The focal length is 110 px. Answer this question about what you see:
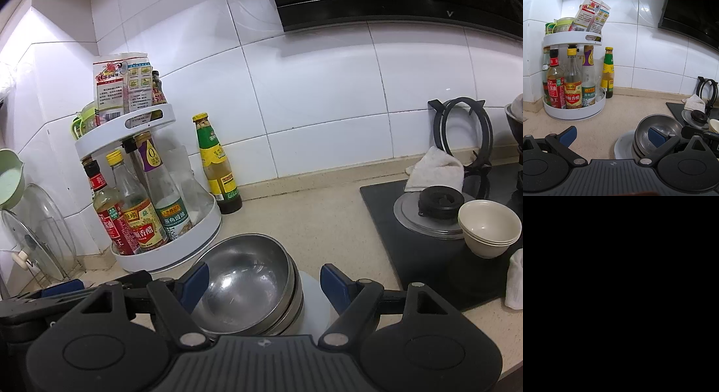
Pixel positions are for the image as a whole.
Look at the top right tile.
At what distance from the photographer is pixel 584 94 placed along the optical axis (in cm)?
40.2

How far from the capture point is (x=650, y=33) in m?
0.525

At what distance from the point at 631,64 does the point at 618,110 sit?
27.0 cm

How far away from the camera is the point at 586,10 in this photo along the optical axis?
248 millimetres

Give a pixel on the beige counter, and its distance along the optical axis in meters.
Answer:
[621,108], 0.514 meters

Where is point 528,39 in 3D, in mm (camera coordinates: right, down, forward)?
(-357, -240, 282)

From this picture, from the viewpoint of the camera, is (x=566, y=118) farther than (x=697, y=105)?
No

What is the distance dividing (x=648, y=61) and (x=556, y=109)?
0.517 m

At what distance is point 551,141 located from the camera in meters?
0.077

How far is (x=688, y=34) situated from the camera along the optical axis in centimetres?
45.8

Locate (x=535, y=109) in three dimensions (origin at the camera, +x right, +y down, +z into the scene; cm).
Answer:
(-37.5, 5.0, 39.2)

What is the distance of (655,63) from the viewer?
59.7 cm

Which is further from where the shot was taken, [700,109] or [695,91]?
[695,91]

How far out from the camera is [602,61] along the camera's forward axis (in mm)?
587

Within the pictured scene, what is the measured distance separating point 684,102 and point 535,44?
869mm

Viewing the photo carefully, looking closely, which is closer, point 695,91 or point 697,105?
point 697,105

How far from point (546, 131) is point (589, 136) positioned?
158 millimetres

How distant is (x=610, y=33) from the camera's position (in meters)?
0.527
